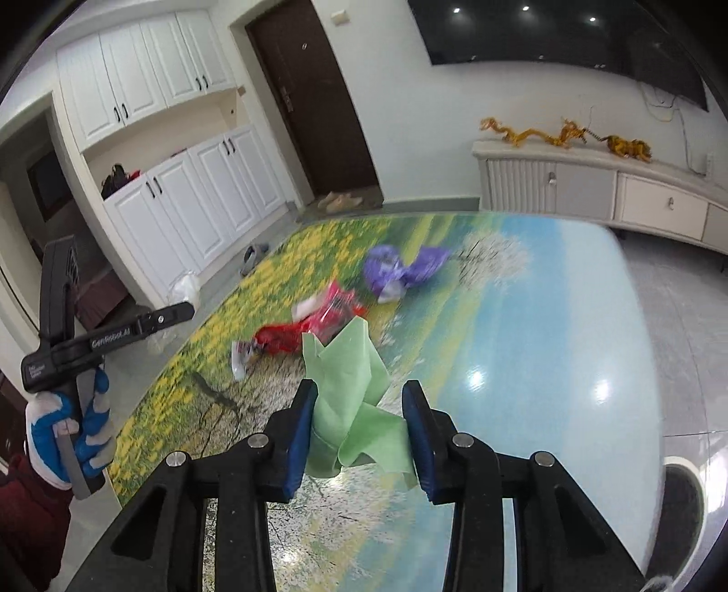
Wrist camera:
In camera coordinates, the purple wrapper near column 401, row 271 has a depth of 29 cm.
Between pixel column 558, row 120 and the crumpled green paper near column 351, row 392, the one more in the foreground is the crumpled green paper near column 351, row 392.
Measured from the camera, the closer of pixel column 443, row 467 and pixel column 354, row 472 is pixel column 443, row 467.
